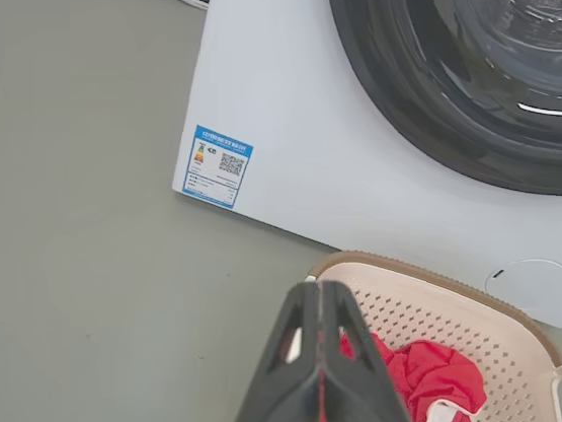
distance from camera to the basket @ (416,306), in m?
0.565 meters
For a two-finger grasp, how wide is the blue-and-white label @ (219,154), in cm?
6.8 centimeters
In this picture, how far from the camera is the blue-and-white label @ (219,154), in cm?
59.4 centimeters
